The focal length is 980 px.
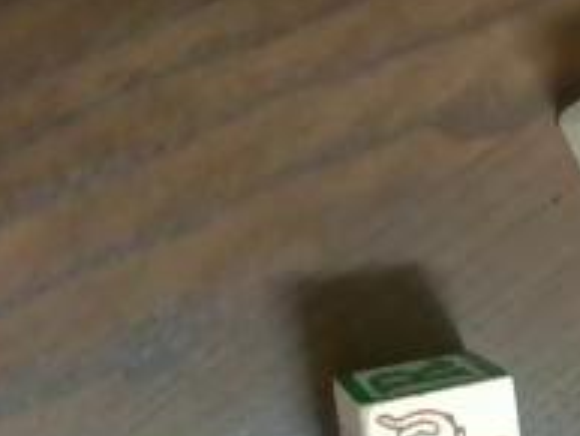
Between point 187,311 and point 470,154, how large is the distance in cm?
6.5

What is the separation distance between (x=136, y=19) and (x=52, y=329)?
0.195 ft

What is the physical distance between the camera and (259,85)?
0.652ft

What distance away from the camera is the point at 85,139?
7.67 inches

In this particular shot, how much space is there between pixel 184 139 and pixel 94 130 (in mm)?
16

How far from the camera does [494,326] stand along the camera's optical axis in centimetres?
20.7

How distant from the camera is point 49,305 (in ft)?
0.640

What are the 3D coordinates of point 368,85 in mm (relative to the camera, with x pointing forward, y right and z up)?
(202, 16, 26)

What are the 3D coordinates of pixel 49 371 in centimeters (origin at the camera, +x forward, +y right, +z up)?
(19.5, -4.4, -2.9)

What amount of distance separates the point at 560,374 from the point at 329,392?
5.2cm

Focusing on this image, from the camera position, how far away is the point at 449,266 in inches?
8.09

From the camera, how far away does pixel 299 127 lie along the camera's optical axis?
200mm

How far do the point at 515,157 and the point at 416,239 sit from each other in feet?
0.091

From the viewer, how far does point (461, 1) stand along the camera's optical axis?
0.204 meters

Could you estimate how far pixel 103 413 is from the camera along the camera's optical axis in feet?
0.647

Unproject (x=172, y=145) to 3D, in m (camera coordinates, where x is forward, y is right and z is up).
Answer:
(0.197, -0.021, 0.013)

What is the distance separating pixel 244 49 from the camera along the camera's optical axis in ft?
0.650
